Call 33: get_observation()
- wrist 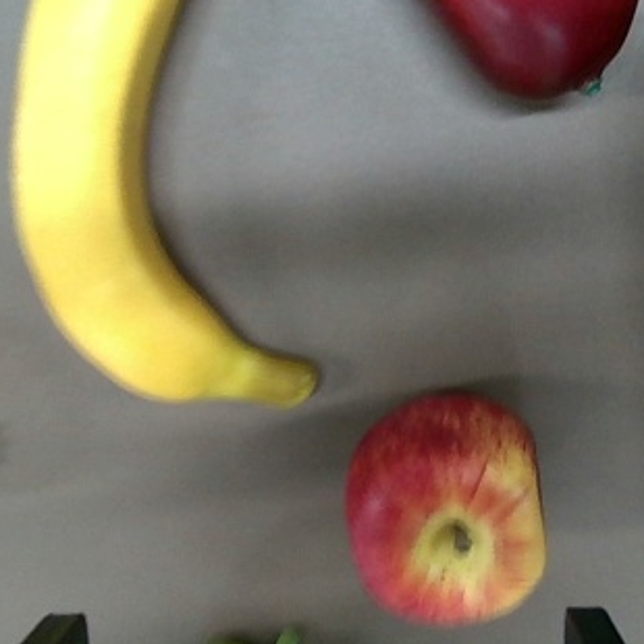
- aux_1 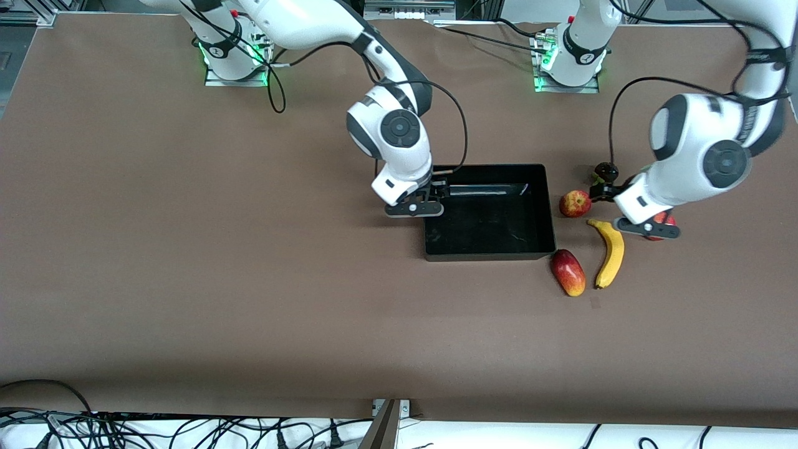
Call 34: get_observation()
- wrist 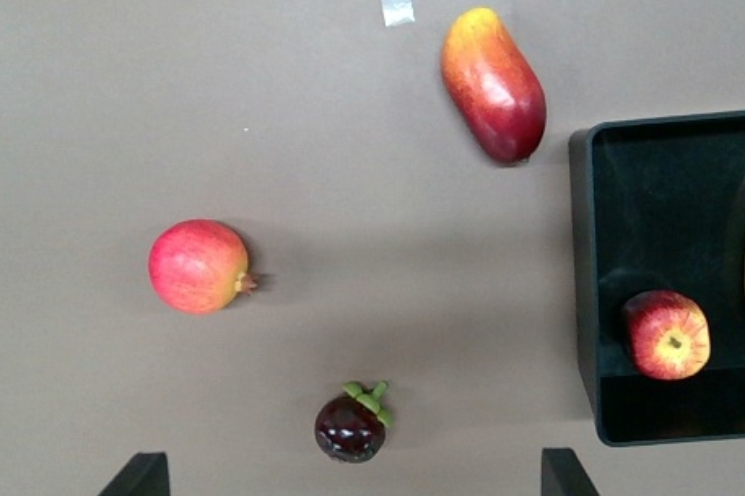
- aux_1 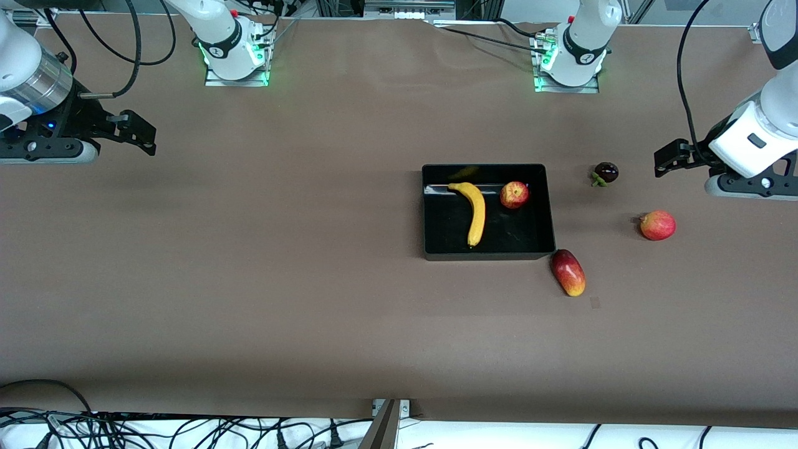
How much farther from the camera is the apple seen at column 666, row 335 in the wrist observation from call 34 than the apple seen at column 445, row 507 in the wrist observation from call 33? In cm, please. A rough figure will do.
25cm
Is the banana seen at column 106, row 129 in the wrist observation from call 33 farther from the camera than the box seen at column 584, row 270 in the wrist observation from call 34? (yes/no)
No
